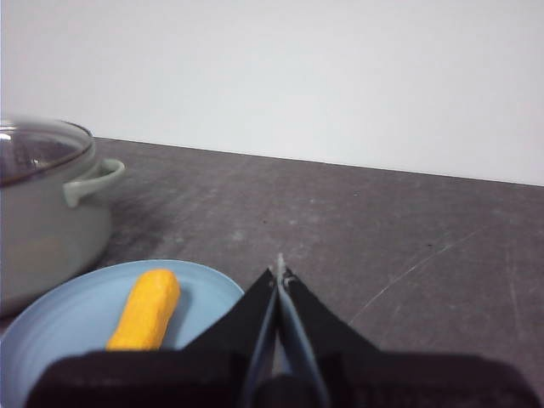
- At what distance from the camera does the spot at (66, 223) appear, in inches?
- 13.9 in.
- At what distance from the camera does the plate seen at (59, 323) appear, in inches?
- 13.4 in.
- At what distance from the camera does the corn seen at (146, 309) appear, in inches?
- 12.5 in.
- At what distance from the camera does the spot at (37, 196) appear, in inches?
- 12.8 in.
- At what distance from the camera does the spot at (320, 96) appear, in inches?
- 28.4 in.
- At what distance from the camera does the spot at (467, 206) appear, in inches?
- 24.1 in.
